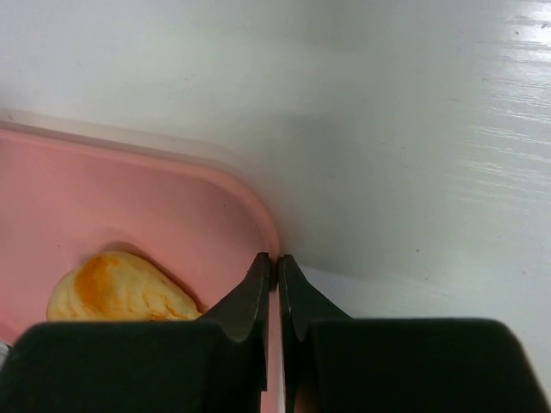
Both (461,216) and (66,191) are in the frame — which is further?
(66,191)

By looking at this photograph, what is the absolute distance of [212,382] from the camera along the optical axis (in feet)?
0.11

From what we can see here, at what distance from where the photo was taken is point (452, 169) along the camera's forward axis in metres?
0.11

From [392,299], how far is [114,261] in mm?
141

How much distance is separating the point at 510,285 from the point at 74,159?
8.19 inches

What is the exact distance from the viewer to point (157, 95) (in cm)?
14.3

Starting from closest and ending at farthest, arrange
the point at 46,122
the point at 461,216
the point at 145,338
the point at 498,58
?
the point at 145,338, the point at 498,58, the point at 461,216, the point at 46,122

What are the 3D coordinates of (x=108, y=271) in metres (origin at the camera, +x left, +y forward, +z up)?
(0.091, 0.177, -0.032)

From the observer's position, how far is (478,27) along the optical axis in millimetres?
93

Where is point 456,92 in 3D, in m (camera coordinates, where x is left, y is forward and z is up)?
(-0.053, 0.101, 0.036)

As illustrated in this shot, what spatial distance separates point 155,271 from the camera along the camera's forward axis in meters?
0.18

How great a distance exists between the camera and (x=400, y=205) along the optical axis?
124mm

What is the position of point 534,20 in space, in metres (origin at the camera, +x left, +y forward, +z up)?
(-0.066, 0.088, 0.050)

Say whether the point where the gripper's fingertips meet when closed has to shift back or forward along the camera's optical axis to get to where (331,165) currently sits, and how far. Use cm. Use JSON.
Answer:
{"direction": "back", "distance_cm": 2.2}

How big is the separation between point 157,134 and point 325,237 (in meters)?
0.09

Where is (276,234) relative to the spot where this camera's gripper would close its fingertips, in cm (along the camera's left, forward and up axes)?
(-0.1, 0.2, 1.1)

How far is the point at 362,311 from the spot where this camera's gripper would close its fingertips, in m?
0.05

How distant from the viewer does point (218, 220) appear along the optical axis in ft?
0.51

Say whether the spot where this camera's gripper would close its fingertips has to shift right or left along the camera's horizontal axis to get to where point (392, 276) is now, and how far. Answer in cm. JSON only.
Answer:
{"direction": "right", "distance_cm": 4.8}

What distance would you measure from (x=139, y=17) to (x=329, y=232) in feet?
0.37

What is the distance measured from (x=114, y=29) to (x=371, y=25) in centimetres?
10.3

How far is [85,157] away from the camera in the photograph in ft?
0.57

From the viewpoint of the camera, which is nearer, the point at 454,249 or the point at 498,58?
the point at 498,58

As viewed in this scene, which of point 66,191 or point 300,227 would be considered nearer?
point 300,227

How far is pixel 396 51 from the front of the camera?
103 mm

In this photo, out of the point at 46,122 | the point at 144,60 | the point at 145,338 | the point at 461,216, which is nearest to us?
the point at 145,338

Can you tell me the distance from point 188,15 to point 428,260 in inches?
5.03
